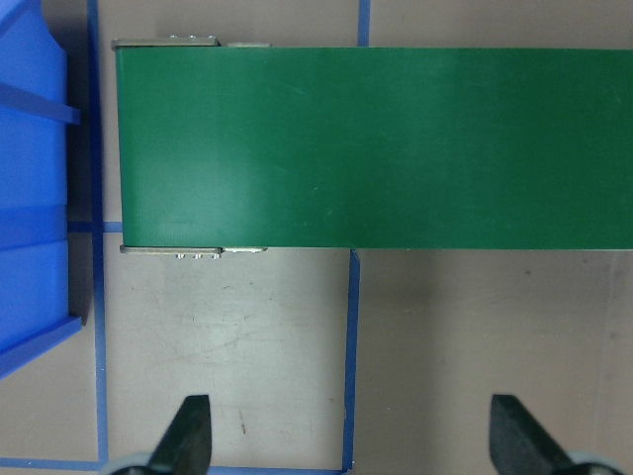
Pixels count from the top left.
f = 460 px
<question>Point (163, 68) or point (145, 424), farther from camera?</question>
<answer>point (145, 424)</answer>
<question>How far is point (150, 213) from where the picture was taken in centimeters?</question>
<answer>35.2</answer>
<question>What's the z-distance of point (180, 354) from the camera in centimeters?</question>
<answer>43.8</answer>
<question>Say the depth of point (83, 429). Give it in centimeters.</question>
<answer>44.7</answer>
